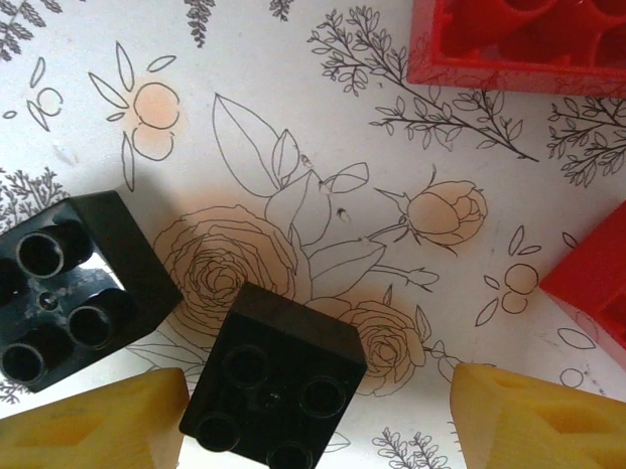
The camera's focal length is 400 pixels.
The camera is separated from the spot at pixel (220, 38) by 87 mm.
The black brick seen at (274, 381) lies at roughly 80 mm from the camera.
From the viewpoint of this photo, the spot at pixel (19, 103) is 90 mm away.
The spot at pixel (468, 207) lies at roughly 95 mm from the camera.
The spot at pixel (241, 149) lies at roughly 92 mm from the camera.
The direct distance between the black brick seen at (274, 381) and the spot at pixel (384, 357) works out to 35 mm.
